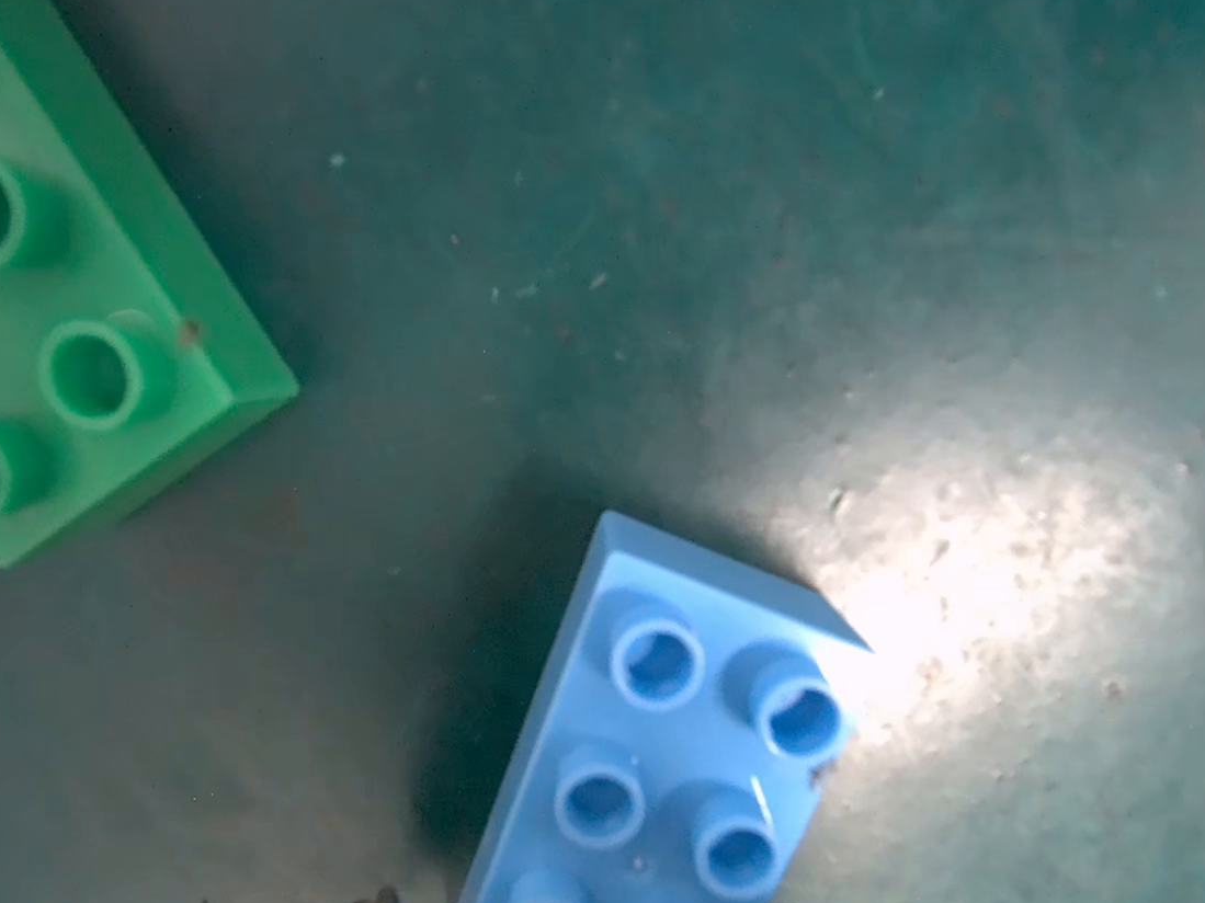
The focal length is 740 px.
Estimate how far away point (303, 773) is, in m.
0.10
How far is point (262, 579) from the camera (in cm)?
9.4
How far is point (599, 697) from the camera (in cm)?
7.9
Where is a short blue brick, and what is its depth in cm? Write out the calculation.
Location: (688, 719)
Edges: (505, 782), (778, 885)
Apparent size = sqrt((778 - 505)^2 + (885 - 782)^2) = 292 px
True size: about 3.2 cm
Distance from the camera = focal length * true size / apparent size = 740 * 3.2 / 292 = 8.1 cm
